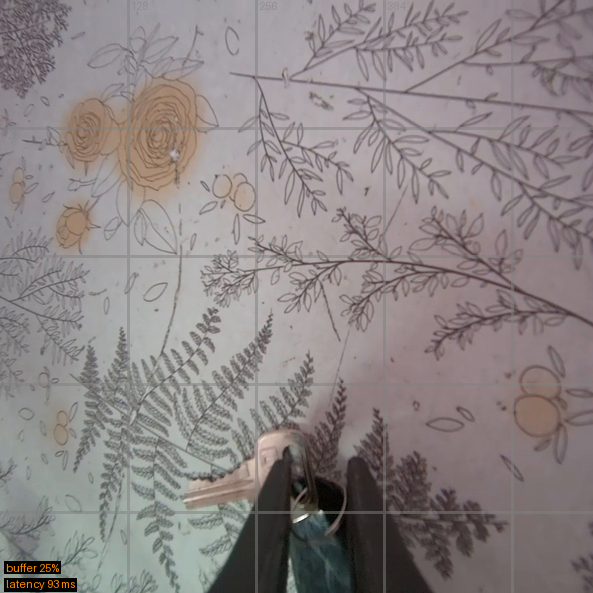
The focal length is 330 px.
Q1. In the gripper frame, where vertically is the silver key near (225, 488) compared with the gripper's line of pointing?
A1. 21 millimeters down

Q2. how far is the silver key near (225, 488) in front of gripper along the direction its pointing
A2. Approximately 11 millimeters

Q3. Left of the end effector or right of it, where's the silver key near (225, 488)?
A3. Left

